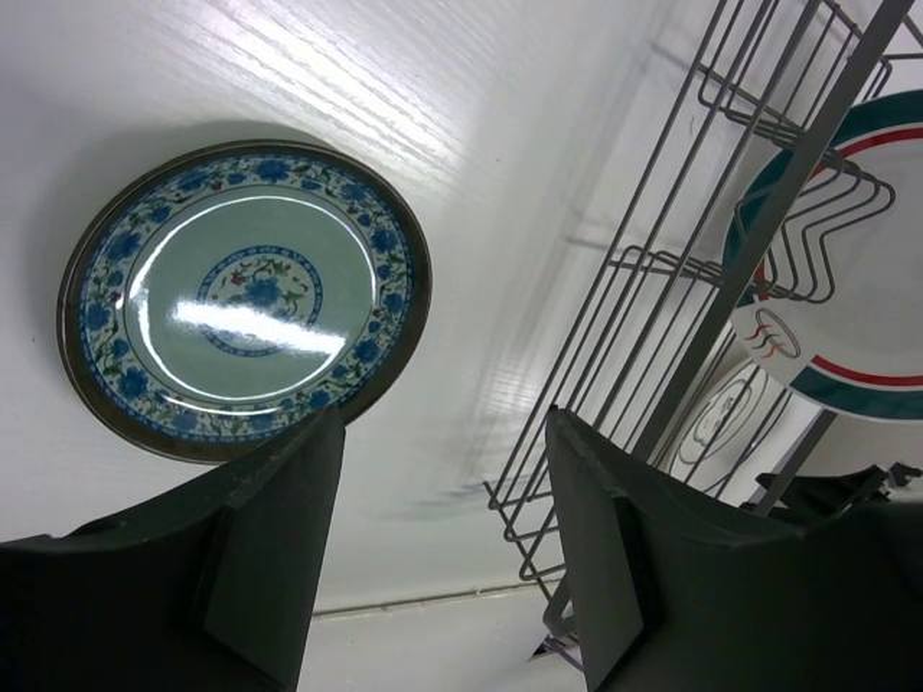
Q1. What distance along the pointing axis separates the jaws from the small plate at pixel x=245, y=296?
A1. 9.0 cm

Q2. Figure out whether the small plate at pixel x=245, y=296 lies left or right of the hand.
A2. left

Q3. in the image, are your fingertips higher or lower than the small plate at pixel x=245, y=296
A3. lower

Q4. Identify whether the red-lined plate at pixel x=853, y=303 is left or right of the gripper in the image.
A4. right

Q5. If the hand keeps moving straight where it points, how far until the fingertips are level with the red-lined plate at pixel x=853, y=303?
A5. 16.5 cm

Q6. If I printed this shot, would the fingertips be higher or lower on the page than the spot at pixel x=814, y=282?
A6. lower

